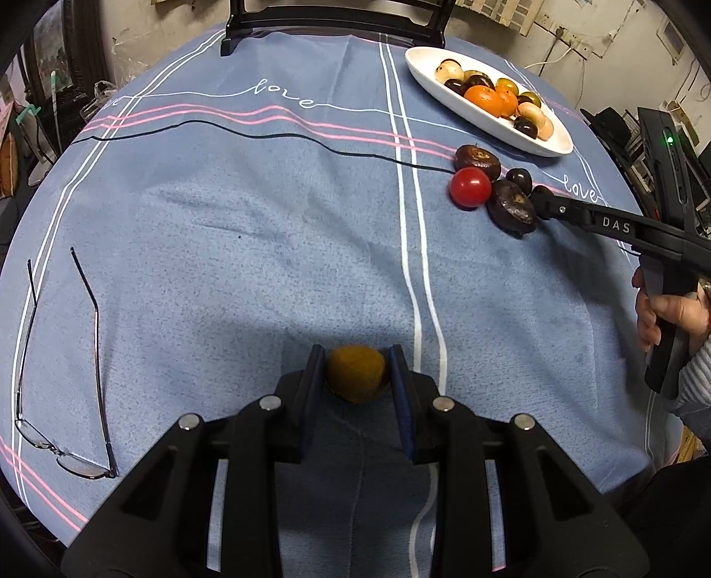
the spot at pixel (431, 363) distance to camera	134 millimetres.
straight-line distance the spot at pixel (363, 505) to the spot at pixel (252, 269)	132 millimetres.
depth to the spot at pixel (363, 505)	94 millimetres.
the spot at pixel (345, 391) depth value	109 millimetres.
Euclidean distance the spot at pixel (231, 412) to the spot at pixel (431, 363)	102 millimetres.
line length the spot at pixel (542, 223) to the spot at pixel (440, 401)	213 millimetres.
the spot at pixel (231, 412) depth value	107 millimetres.
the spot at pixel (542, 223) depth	204 millimetres.
